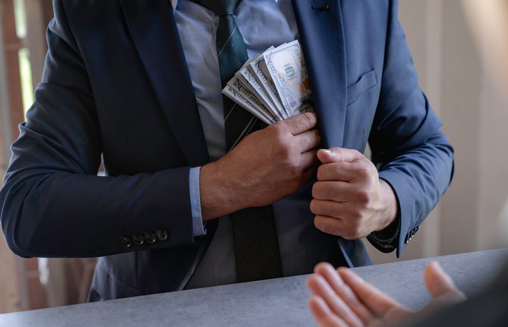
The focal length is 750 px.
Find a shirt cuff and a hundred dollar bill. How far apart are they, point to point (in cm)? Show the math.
Shirt cuff: at (196, 202), depth: about 85.2 cm
Hundred dollar bill: at (290, 77), depth: about 89.4 cm
Offset in the image plane: about 18.3 cm
Depth offset = 89.4 - 85.2 = 4.2 cm
Total distance = sqrt(offset in the image plane^2 + depth offset^2) = sqrt(18.3^2 + 4.2^2) = 18.8 cm
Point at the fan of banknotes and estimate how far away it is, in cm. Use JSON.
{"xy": [273, 84], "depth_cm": 86.7}
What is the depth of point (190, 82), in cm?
88.2
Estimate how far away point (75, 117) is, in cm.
89.9
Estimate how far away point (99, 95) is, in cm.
89.4
